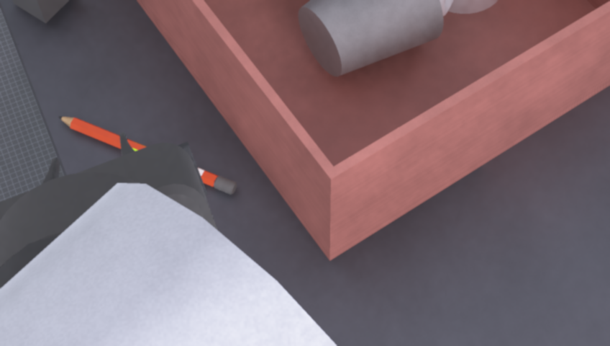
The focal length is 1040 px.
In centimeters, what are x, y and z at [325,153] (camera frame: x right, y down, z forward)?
(1.5, -1.4, 75.8)

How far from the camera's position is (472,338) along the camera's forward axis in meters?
0.693

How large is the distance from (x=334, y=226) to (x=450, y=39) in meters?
0.211

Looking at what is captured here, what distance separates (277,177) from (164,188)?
1.236ft

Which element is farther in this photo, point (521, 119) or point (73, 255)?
point (521, 119)

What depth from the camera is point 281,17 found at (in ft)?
2.681

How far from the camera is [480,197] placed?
0.743 metres

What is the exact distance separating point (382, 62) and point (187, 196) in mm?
462

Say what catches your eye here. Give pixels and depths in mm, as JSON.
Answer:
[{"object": "cup", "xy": [366, 29], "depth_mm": 734}]

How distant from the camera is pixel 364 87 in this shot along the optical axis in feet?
2.575

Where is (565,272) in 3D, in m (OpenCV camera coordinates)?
(0.179, 0.069, 0.714)

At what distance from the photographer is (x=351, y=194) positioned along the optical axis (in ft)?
2.138

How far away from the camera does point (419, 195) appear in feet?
2.382

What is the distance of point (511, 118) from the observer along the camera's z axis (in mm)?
716

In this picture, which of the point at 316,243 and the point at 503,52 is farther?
the point at 503,52

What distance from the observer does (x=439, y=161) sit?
0.697 m

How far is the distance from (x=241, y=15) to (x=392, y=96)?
13.9 cm

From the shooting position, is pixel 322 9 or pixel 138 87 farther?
pixel 138 87
